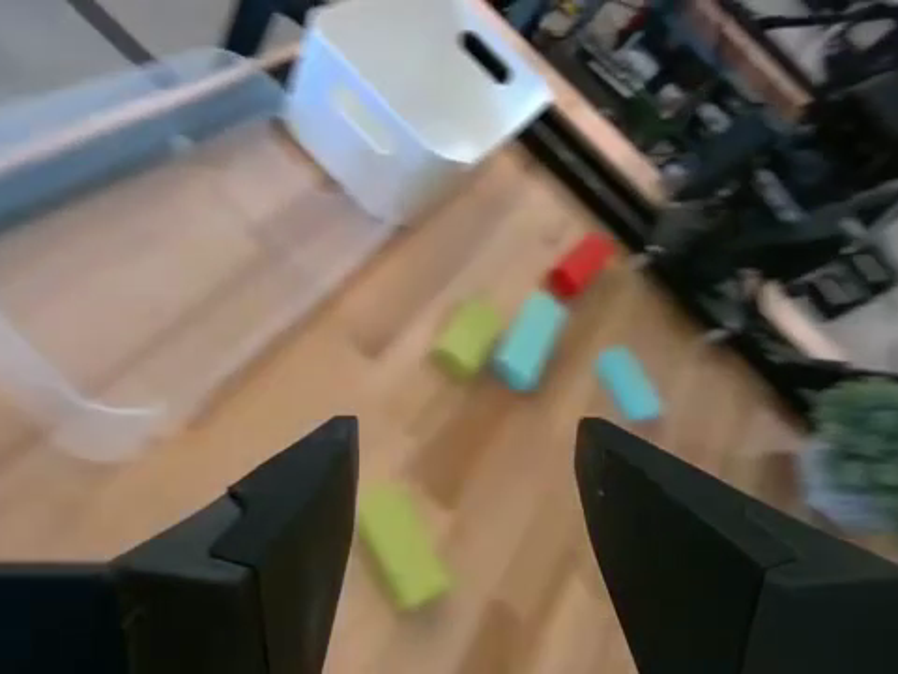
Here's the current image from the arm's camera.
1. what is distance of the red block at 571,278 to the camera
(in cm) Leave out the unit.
50
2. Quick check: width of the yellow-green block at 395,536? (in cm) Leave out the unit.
3
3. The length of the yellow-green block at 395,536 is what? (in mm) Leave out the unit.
62
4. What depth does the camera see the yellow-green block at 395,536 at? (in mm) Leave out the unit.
310
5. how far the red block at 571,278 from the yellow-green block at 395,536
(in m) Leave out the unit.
0.28
